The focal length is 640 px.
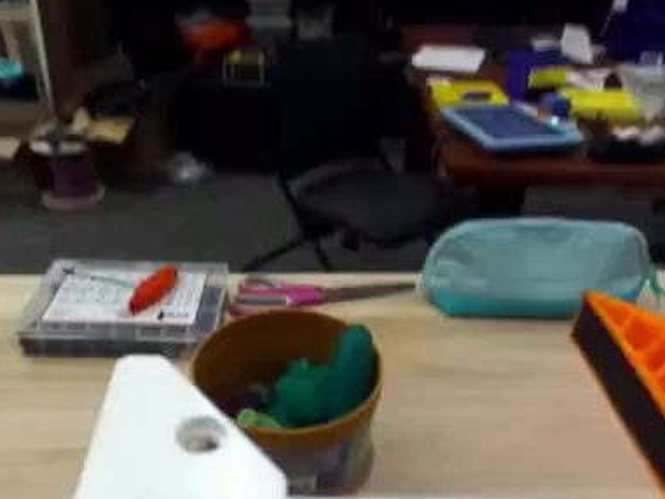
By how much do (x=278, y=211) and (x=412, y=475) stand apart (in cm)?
260.8

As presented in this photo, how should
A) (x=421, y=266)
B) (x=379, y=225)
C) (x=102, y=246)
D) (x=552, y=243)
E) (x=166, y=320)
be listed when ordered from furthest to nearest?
(x=102, y=246)
(x=421, y=266)
(x=379, y=225)
(x=552, y=243)
(x=166, y=320)

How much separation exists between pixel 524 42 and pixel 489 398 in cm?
211.2

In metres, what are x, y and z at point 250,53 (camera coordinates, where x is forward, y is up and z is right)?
(3.207, 0.984, -0.416)

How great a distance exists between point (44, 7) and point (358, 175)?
2291 mm

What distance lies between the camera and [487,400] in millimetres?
578

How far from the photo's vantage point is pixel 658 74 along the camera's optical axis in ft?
5.469

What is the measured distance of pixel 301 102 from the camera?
77.04 inches

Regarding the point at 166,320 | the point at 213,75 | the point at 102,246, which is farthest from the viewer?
the point at 213,75

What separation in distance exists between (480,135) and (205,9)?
3.156 m

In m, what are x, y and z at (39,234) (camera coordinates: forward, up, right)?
(2.806, 0.068, -1.337)

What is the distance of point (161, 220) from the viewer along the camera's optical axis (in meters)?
2.962

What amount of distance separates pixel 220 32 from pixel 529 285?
11.923 feet

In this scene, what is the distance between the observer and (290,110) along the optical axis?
76.45 inches

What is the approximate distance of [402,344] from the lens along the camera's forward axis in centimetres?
64.4

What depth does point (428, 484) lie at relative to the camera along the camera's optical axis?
493 mm

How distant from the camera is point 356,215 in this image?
74.65 inches

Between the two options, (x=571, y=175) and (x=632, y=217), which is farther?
(x=632, y=217)

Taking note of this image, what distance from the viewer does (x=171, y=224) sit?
2928mm

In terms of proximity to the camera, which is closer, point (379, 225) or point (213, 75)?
point (379, 225)

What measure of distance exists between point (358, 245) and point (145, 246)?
93.6 cm

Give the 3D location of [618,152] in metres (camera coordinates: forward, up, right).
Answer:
(1.413, 0.204, 0.604)

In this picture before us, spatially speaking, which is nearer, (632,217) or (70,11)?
(632,217)
